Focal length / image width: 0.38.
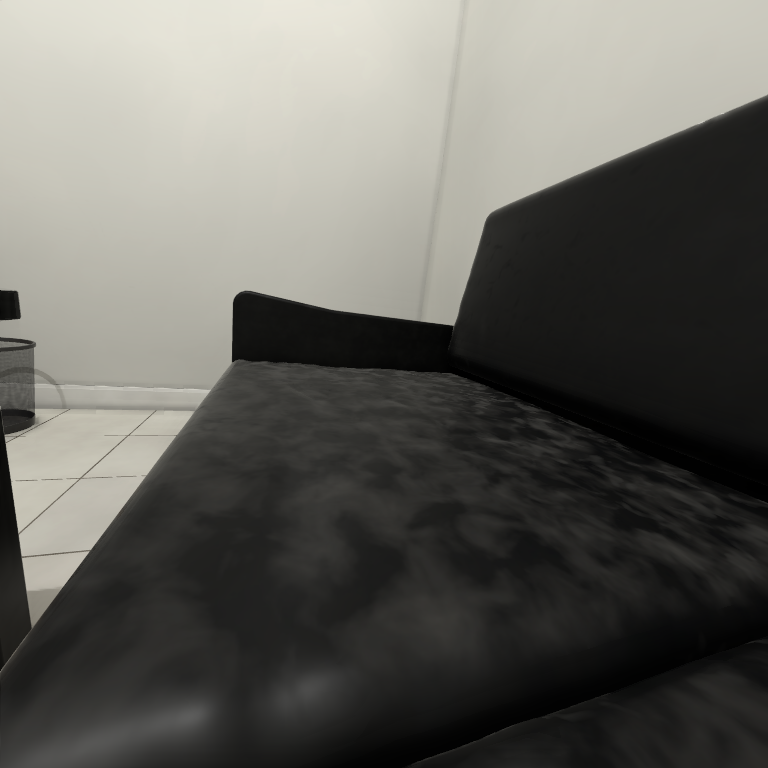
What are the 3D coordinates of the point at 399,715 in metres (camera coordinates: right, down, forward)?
(0.007, 0.141, 0.137)

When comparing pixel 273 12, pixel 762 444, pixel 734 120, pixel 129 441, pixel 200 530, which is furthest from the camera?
pixel 273 12

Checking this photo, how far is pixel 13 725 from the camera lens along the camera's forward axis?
0.113m

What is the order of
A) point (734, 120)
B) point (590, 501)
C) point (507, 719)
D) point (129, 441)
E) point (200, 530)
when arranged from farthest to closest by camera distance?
point (129, 441)
point (734, 120)
point (590, 501)
point (200, 530)
point (507, 719)

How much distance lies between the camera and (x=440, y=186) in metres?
1.555

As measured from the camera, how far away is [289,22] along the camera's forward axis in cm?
125.0

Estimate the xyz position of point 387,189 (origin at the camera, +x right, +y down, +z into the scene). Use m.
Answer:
(0.016, -0.903, 1.501)

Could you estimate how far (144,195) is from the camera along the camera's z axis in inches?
48.91

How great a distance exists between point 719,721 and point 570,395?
1.525 feet

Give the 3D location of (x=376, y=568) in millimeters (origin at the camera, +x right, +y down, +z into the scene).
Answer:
(-5, 114, 199)

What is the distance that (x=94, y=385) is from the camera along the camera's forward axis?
134.0 centimetres

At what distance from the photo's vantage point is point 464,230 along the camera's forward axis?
1.334 metres

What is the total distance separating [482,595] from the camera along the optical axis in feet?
0.619

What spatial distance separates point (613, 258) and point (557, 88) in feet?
2.419

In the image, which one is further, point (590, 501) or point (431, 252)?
point (431, 252)

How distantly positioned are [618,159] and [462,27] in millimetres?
1467

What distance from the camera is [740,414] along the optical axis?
1.165 feet

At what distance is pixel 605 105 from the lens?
0.767 meters

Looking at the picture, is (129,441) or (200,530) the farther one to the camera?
(129,441)

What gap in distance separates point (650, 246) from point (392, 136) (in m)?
1.382

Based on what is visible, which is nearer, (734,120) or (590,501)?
(590,501)

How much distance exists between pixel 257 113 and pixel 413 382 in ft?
4.362

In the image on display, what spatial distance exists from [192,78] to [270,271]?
0.710 meters
